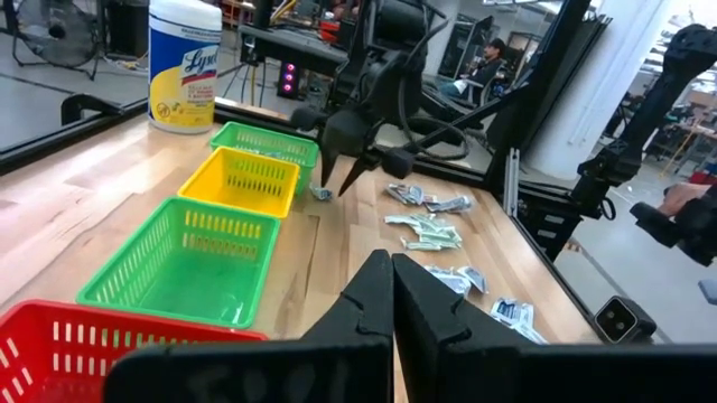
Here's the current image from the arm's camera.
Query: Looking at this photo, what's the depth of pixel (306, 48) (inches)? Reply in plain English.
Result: The camera sees pixel (306, 48) at a depth of 41.6 inches.
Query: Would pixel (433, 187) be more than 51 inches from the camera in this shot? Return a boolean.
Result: False
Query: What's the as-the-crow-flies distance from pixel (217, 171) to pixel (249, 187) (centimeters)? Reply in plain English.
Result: Pixel (217, 171) and pixel (249, 187) sit about 4.9 centimeters from each other.
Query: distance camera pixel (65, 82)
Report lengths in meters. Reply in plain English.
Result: The camera sees pixel (65, 82) at a depth of 2.772 meters.
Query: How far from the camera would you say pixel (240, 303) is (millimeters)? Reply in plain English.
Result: The z-distance from the camera to pixel (240, 303) is 345 millimeters.
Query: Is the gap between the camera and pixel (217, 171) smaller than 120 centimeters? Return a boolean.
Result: True
